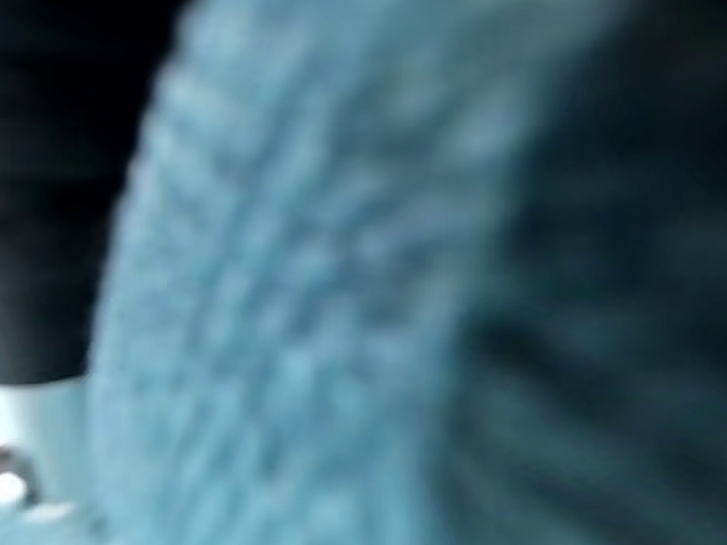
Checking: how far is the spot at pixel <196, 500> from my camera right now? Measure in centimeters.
7.2cm
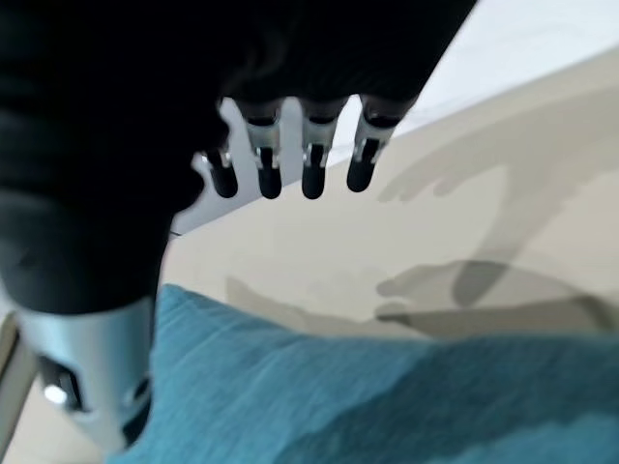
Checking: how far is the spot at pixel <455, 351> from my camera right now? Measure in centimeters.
12.0cm
